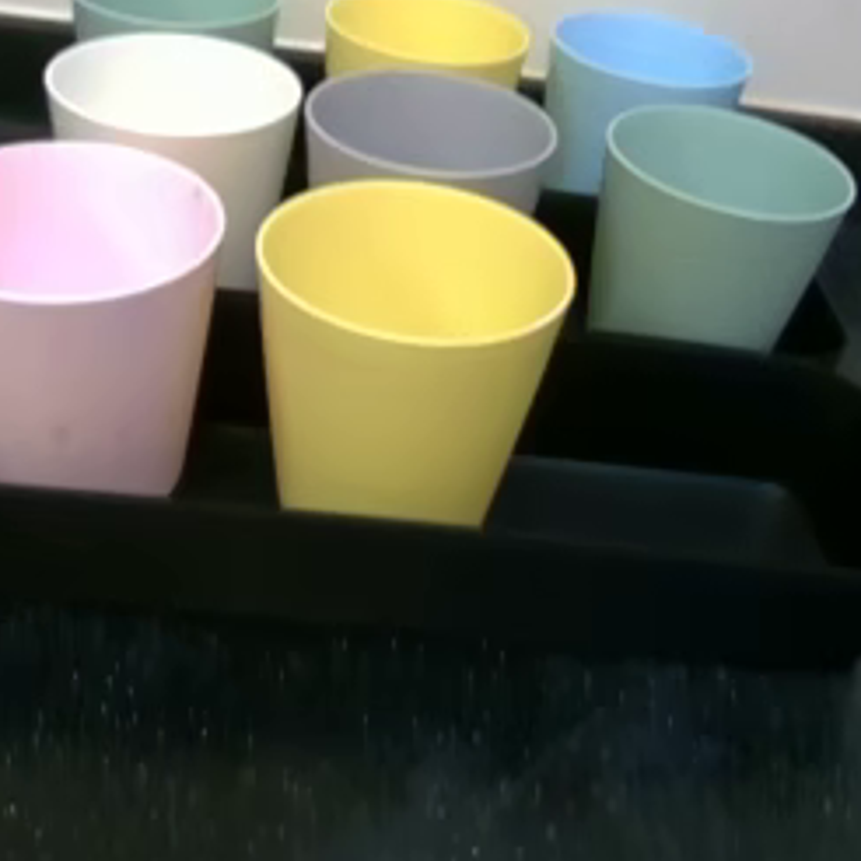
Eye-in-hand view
Can you estimate how wide the yellow cup at pixel column 418, row 278 actually is?
0.064 meters

Quick check: width of the teal cup at pixel column 677, row 236?
0.066 meters

Estimate the distance between the camera and the yellow cup at pixel column 418, row 278.
0.305 meters

